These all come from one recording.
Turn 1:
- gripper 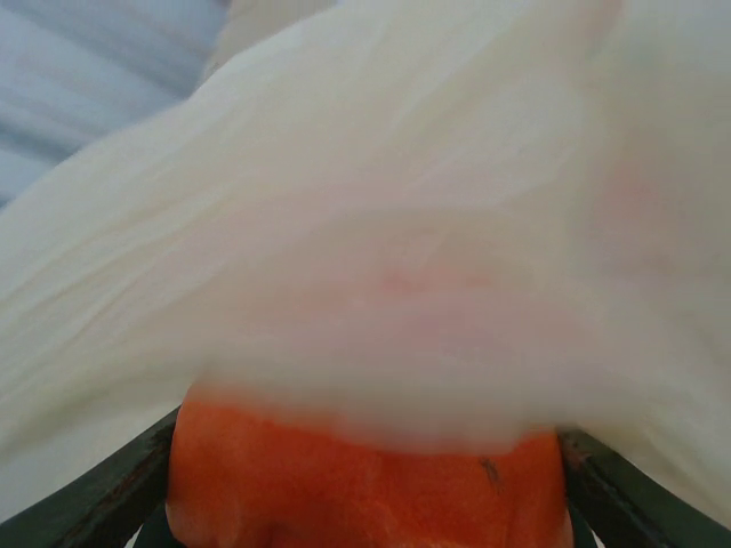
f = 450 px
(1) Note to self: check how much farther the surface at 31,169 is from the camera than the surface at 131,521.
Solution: 365 mm
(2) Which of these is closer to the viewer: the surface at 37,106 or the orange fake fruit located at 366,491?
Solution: the orange fake fruit located at 366,491
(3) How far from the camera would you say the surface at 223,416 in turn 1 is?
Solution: 77 mm
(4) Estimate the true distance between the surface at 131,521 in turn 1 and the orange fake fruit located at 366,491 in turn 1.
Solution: 37 mm
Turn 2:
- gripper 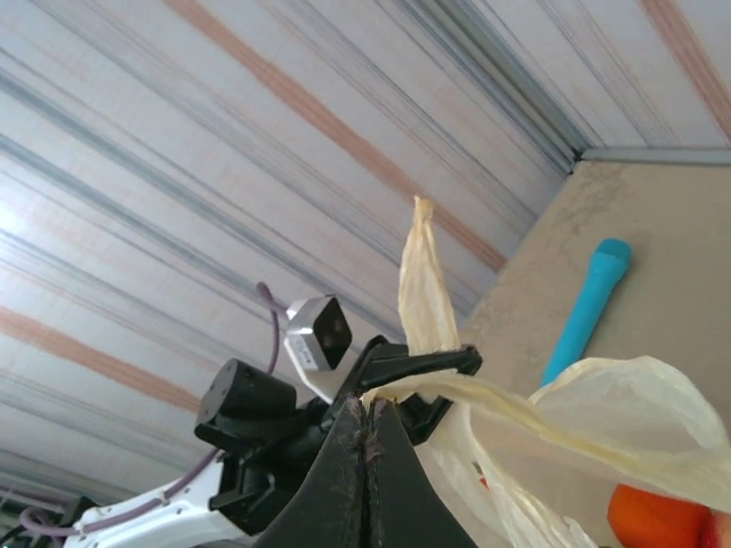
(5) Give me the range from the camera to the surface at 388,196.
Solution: 791 mm
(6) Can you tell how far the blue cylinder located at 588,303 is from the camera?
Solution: 591 mm
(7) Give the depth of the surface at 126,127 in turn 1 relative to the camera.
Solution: 469 mm
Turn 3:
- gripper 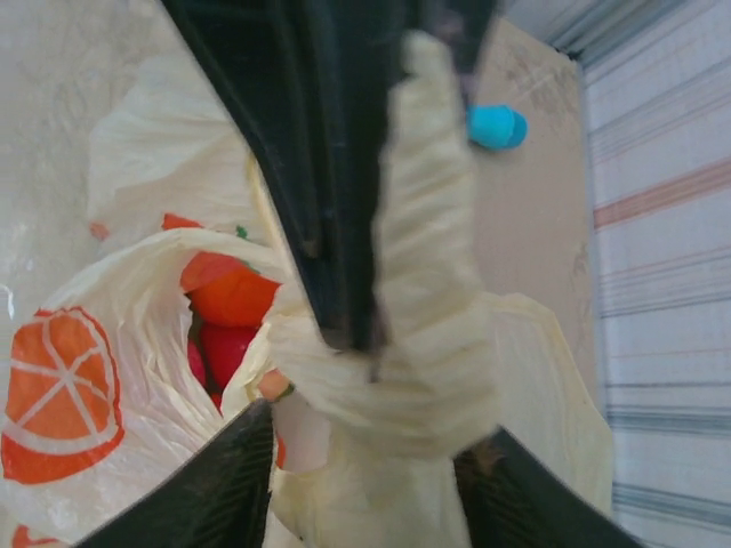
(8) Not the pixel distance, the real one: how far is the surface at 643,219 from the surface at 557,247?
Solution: 125 mm
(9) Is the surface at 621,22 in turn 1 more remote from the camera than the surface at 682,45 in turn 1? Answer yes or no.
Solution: yes
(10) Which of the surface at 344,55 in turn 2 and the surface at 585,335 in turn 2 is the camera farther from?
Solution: the surface at 344,55 in turn 2
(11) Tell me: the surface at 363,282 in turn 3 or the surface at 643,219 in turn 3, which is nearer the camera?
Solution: the surface at 363,282 in turn 3
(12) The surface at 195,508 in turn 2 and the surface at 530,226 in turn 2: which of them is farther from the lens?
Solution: the surface at 530,226 in turn 2
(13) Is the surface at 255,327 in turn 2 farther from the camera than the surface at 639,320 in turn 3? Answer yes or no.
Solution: yes
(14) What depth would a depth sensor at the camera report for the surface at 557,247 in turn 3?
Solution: 547 mm
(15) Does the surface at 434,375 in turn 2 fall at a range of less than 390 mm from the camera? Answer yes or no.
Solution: yes
